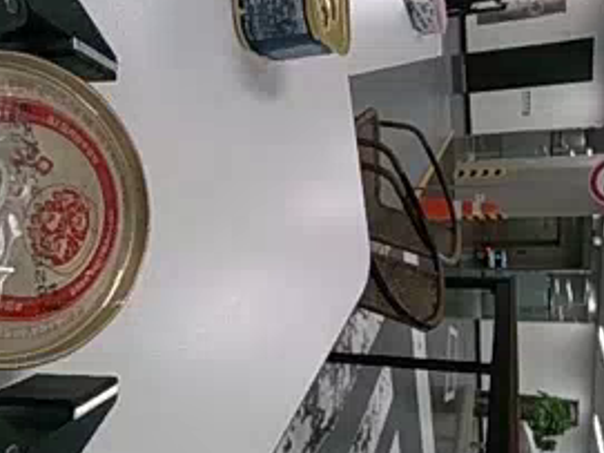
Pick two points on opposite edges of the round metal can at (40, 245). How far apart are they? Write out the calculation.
Real span ≈ 7.7 cm
Edges: (40, 59), (40, 362)
Span in pixels = 362 − 59 = 303 px
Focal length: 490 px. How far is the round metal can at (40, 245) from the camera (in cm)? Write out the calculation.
Depth = focal length × real span ÷ span in pixels = 490 × 7.7 ÷ 303 = 12.5 cm
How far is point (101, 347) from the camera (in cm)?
17.3
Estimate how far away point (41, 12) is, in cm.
11.8
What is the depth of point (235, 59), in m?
0.262
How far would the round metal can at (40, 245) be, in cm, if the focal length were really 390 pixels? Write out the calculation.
Depth = focal length × real span ÷ span in pixels = 390 × 7.7 ÷ 303 = 9.9 cm
